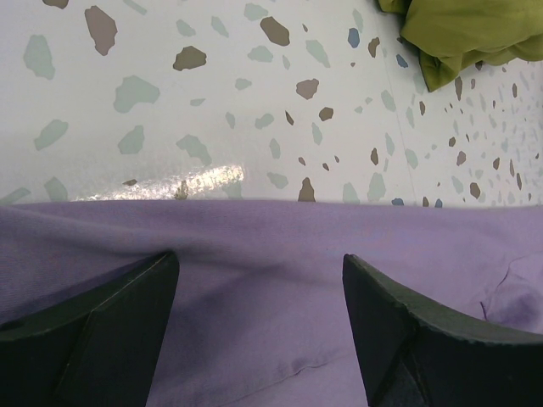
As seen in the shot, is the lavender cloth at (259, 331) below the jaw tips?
Yes.
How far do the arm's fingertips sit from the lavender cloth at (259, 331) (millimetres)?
I'd put it at 47mm.
